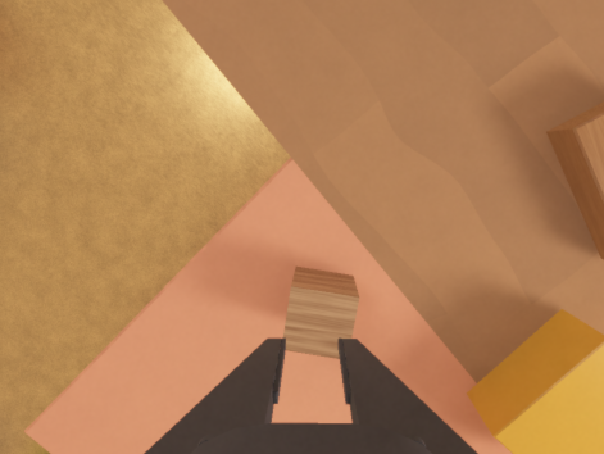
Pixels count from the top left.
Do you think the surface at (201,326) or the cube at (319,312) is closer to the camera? the cube at (319,312)
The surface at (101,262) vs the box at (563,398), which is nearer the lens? the box at (563,398)
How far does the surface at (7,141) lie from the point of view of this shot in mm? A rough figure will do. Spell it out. one thousand one hundred sixty-nine millimetres
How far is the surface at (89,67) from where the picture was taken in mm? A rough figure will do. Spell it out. one thousand one hundred twelve millimetres
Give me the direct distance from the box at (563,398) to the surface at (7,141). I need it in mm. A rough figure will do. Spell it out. one thousand five hundred millimetres
